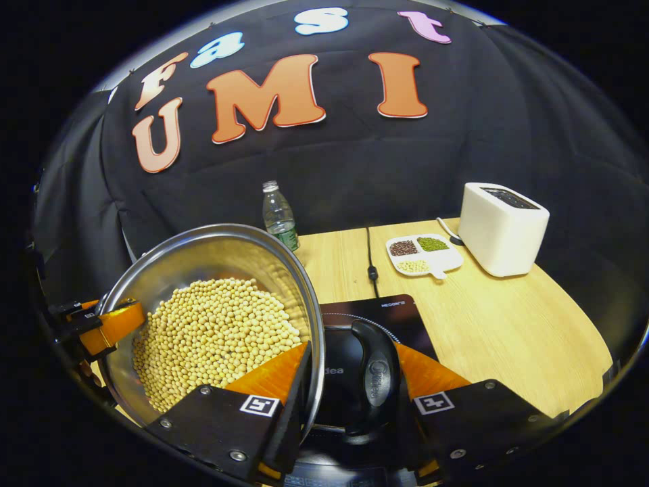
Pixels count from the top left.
Q1. camera distance: the point at column 206, row 360 less than the point at column 169, row 182?
1: Yes
2: No
A1. 1

Q2. Need to know if the point at column 170, row 218 is further from the camera than the point at column 231, row 149.
1: Yes
2: No
A2. 1

Q3. At what distance from the camera does the point at column 215, row 312 appear?
1: 37.6 cm
2: 19.0 cm
3: 9.6 cm
4: 74.3 cm
A3. 2

Q4. Give the depth of the point at column 511, row 304 relative to the camera.
1: 23.9 cm
2: 12.2 cm
A4. 1

Q5. 9 cm — is the point at column 305, row 348 closer than that to the camera?
1: No
2: Yes
A5. 1

Q6. Please give distance of the point at column 215, row 312 from the point at column 169, row 182.
1: 35.8 cm
2: 68.7 cm
A6. 2

Q7. I'd like to know the distance between the point at column 511, row 304 and the point at column 206, row 360.
1: 42.7 cm
2: 60.5 cm
A7. 1

